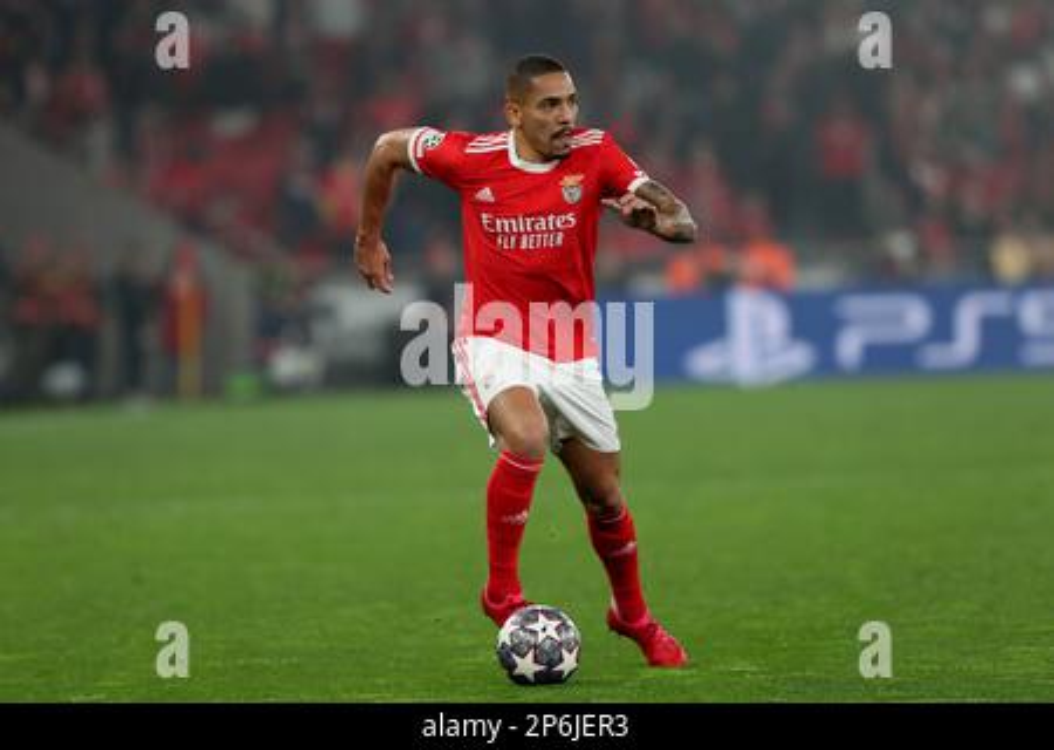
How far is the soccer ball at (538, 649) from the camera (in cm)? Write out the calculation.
Edges: (495, 644), (581, 644)
Actual size ≈ 26.1 cm
Size in the image = 581 - 495 = 86 px
Focal length ≈ 2390 px
Depth = focal length * actual size / size in the image = 2390 * 26.1 / 86 = 725.3 cm
